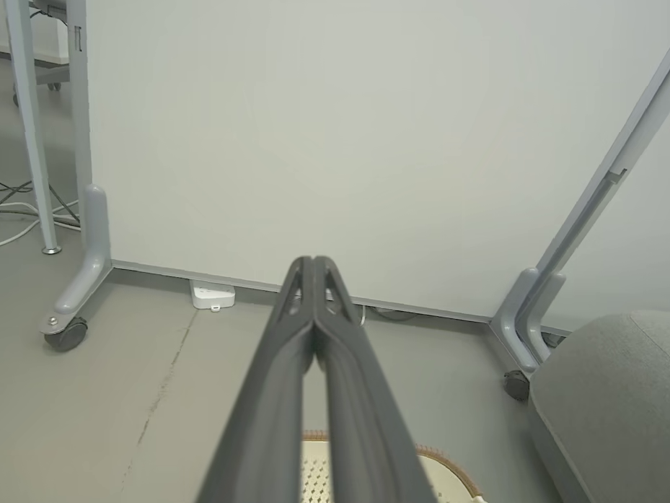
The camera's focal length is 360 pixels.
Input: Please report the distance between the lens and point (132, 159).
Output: 0.633 m
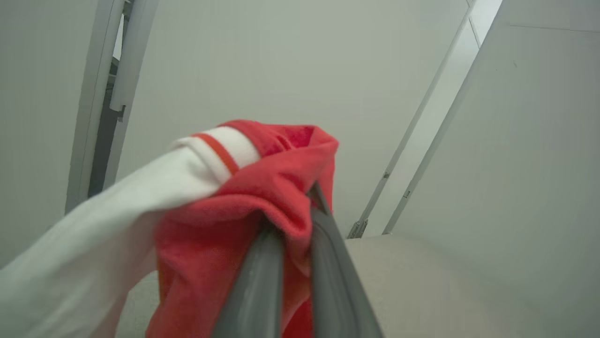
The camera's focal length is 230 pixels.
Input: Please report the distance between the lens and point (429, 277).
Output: 0.589 m
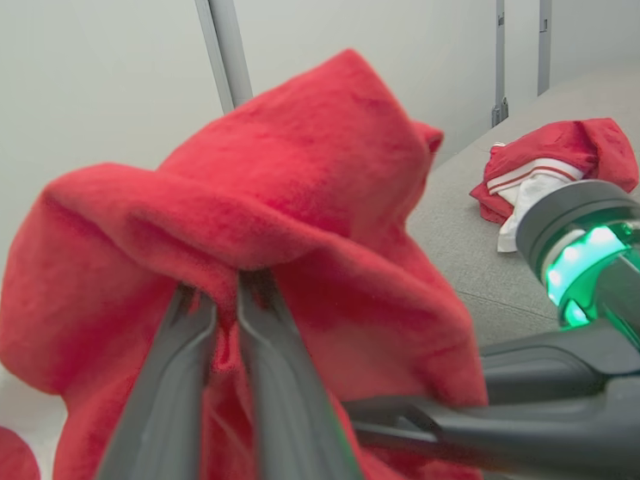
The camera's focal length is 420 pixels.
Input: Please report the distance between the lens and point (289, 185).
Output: 0.089 m
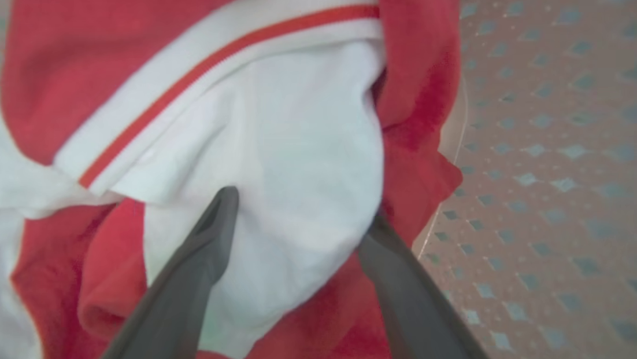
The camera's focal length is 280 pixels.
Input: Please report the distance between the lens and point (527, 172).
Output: 0.104 m
